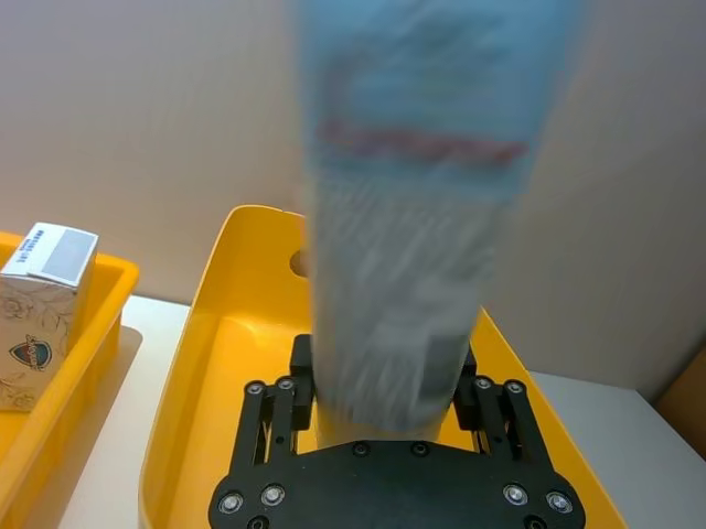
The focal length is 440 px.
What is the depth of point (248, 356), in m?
0.38
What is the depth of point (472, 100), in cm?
10.1
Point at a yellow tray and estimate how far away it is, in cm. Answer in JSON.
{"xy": [248, 314], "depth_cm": 41.3}
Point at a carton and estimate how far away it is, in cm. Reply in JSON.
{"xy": [45, 278], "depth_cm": 22.3}
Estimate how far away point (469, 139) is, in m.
0.10
